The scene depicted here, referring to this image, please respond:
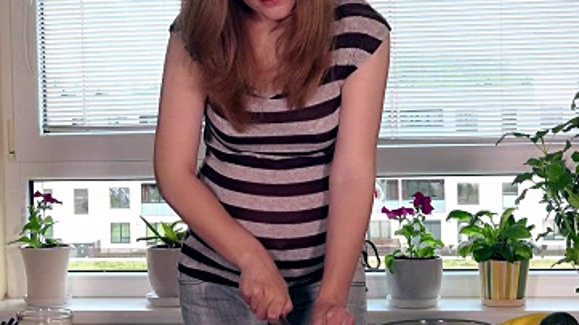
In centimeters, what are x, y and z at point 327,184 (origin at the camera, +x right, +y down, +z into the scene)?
(7, 4, 224)

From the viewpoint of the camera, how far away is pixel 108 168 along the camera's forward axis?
3675 mm

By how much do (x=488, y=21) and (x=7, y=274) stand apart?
1.62 metres

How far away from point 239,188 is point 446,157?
56.5 inches

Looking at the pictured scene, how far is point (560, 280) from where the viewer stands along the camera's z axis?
11.8ft

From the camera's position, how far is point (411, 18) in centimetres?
358

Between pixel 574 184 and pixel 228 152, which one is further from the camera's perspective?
pixel 574 184

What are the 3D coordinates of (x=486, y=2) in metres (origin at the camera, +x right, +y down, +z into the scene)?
(0.56, -0.46, 3.57)

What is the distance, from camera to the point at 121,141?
12.0ft

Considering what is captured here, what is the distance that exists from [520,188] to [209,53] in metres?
1.71

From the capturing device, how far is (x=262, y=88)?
7.15 ft

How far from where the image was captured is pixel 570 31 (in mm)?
3551

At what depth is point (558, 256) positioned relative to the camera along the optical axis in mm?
3646

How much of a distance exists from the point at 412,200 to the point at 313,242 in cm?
129

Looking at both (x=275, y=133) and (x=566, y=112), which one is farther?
(x=566, y=112)

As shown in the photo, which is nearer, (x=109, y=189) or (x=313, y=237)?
(x=313, y=237)

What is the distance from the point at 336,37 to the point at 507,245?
55.6 inches

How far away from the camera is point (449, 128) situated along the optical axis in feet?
11.8

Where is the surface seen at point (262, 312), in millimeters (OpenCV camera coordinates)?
(-45, 247, 2037)

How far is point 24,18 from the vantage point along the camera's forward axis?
12.0ft

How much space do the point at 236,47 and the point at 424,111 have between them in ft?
4.93
